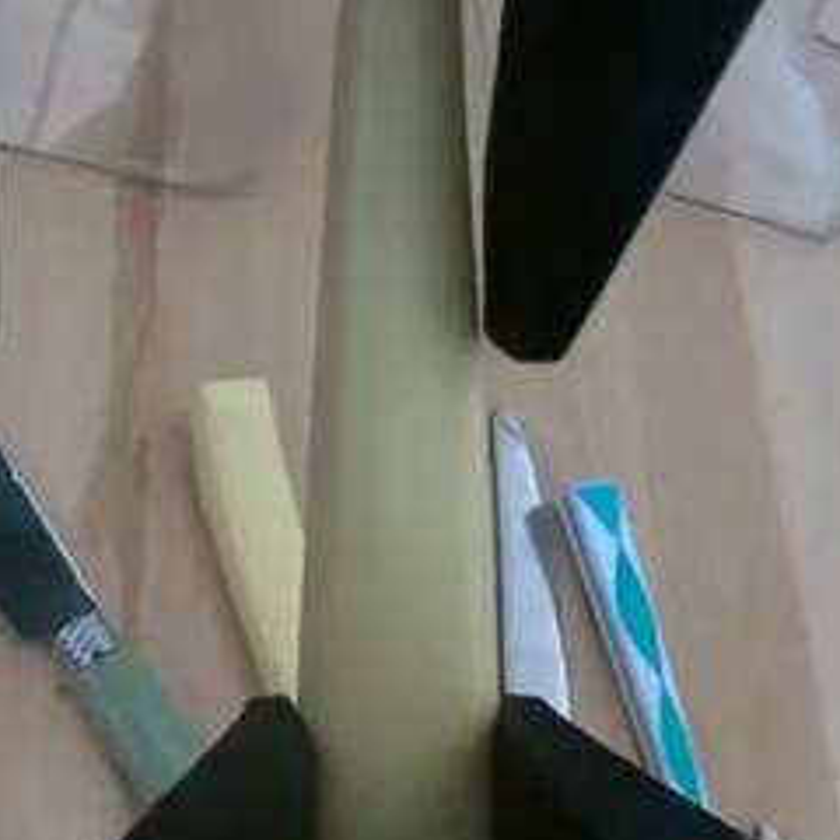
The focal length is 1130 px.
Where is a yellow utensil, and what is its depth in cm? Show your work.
Position in the image: (397, 439)
Edge pixels: (307, 533), (493, 534)
Span in the image = sqrt((493 - 307)^2 + (534 - 533)^2) = 186 px
Physical span: about 1.7 cm
Depth = focal length * physical span / span in the image = 1130 * 1.7 / 186 = 10.3 cm
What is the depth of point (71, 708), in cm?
22.2
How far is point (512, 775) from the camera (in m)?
0.09
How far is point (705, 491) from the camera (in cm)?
31.0
